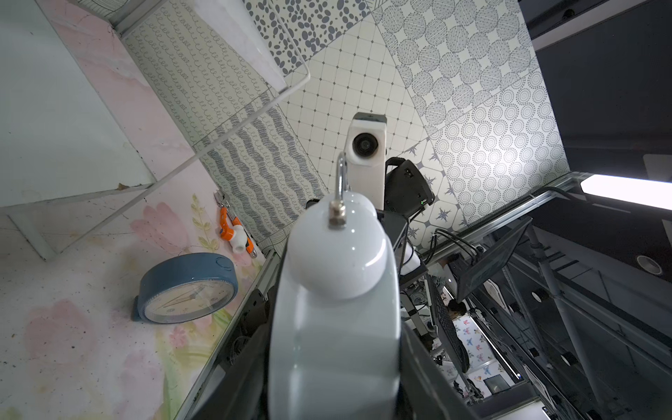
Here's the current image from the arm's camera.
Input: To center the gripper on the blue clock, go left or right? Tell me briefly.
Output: Left!
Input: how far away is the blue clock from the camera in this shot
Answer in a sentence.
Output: It's 0.309 m away.
